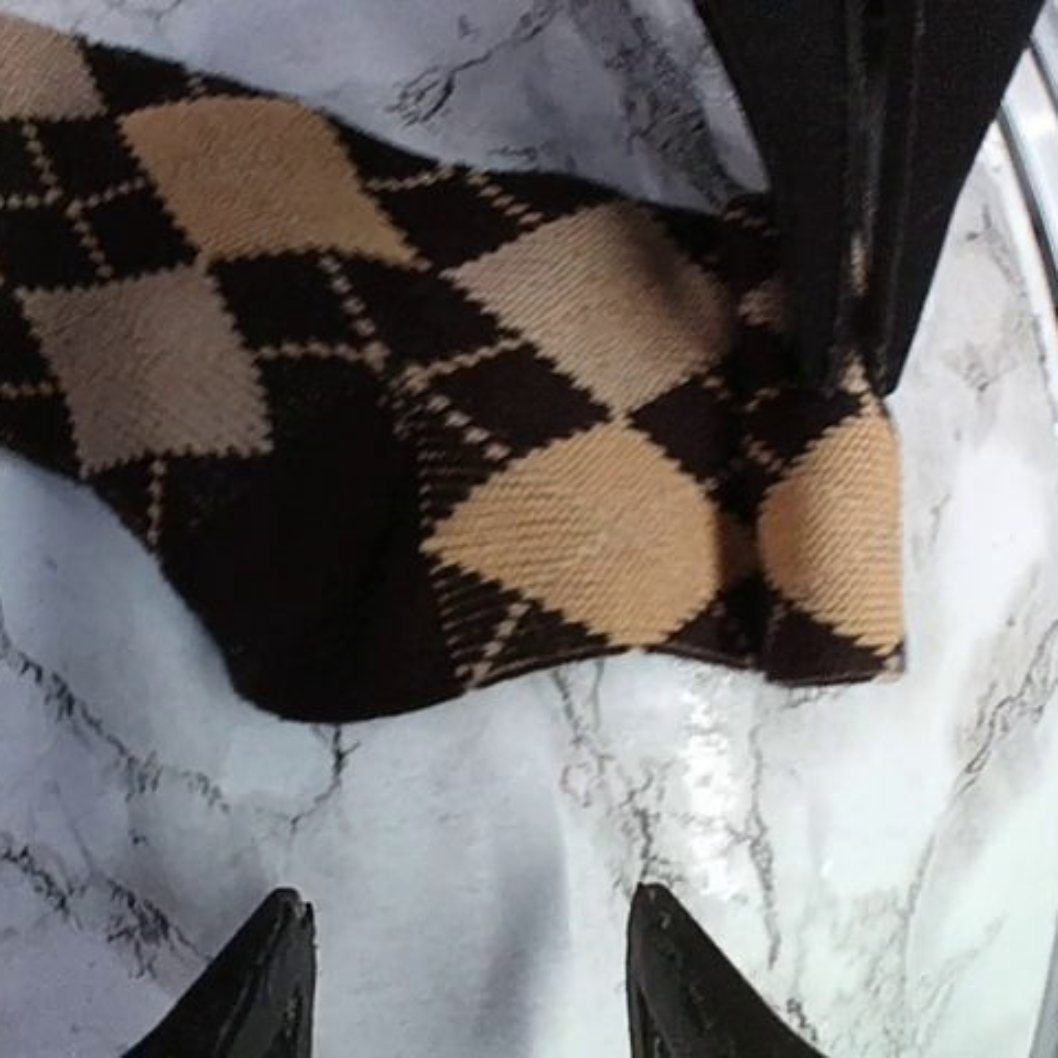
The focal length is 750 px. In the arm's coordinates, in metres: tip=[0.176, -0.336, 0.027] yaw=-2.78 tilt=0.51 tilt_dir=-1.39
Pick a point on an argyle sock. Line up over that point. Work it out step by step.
Argyle sock: at (448, 430)
Where the gripper would land: (456, 884)
Gap right in the image ≈ -0.002 m
Gap up in the image ≈ 0.069 m
Image right, in the arm's axes = (cos(yaw), sin(yaw)) = (cos(-2.78), sin(-2.78)) = (-0.935, -0.354)
Image up, in the arm's axes = (-sin(yaw), cos(yaw)) = (0.354, -0.935)
Move = gap right · image right + gap up · image up = -0.002 · (-0.935, -0.354) + 0.069 · (0.354, -0.935) = (0.026, -0.064) m
New position = tip + move = (0.176, -0.336) + (0.026, -0.064) = (0.202, -0.400) m
Distance to move = √(0.026² + (-0.064)²) = 0.069 m
Lined up before moving (within 0.02 m)? 0.069 ≥ 0.02, so no
